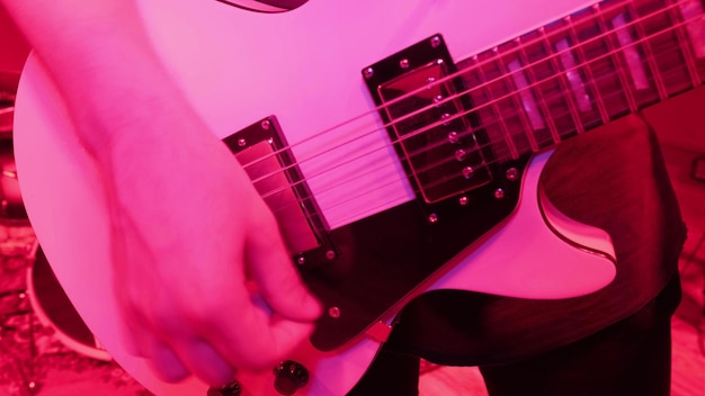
Q: i need the depth for the fret at (x=545, y=86)
Measure in mm.
A: The distance between the lens and the fret at (x=545, y=86) is 306mm.
Q: i need the depth for point (x=178, y=323)
Measure in mm.
A: The distance between the lens and point (x=178, y=323) is 295mm.
Q: i need the depth for point (x=623, y=199)
Measure in mm.
A: The distance between the lens and point (x=623, y=199) is 332mm.
